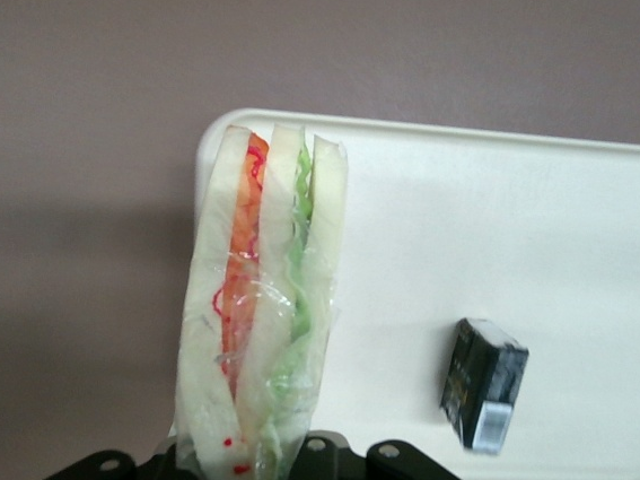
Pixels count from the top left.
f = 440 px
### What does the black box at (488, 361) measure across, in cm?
5.2

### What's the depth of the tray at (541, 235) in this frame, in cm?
31.7

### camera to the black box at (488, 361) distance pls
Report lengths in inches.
11.0

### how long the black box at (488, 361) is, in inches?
3.3

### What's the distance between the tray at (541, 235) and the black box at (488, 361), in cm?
10.7

